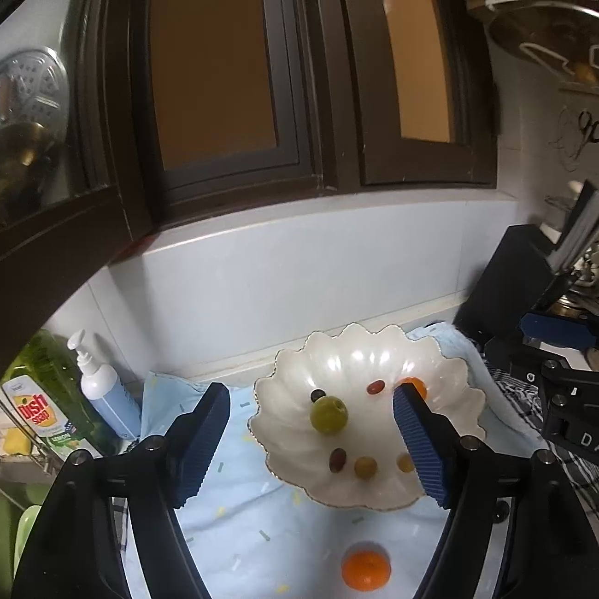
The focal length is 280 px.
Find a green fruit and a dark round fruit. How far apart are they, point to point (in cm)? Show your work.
Green fruit: at (328, 414), depth ≈ 32.3 cm
Dark round fruit: at (338, 456), depth ≈ 29.9 cm
Offset across the image ≈ 4.6 cm
Depth offset = 32.3 - 29.9 = 2.4 cm
Distance = sqrt(offset across the image^2 + depth offset^2) = sqrt(4.6^2 + 2.4^2) = 5.2 cm
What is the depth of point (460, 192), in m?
0.442
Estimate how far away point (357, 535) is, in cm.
22.9
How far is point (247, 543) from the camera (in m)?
0.225
